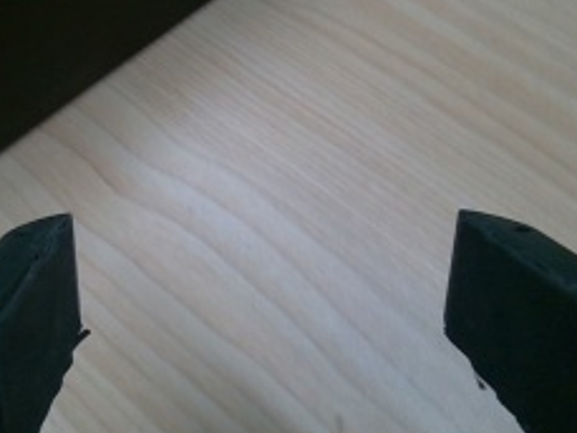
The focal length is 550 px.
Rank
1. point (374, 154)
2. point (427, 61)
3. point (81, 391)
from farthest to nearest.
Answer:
1. point (427, 61)
2. point (374, 154)
3. point (81, 391)

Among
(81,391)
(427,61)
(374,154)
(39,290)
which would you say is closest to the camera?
(39,290)

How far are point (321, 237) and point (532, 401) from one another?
0.097 meters

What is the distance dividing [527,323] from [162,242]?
11.0 centimetres

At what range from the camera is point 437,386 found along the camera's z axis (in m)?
0.157

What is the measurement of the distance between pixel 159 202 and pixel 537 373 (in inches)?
4.75

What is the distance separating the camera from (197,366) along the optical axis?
14.9 centimetres

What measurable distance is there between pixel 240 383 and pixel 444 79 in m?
0.139

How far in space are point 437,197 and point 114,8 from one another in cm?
12.5

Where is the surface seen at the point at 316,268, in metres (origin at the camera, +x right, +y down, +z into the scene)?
(0.008, 0.016, 0.169)

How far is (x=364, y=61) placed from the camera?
0.216 m

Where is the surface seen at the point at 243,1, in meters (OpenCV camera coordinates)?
(-0.019, -0.090, 0.225)

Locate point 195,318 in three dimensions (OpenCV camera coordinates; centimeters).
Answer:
(-2.7, 2.9, 15.5)

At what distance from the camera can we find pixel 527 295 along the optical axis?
0.082 m

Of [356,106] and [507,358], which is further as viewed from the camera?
[356,106]

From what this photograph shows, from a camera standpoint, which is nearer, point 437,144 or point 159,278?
point 159,278

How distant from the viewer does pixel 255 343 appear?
0.154 metres

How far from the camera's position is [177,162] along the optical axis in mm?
180

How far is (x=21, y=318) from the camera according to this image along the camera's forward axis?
0.069 metres

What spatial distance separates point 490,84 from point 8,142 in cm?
17.7

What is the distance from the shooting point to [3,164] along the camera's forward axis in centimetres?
17.0

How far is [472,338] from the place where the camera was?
9.6cm
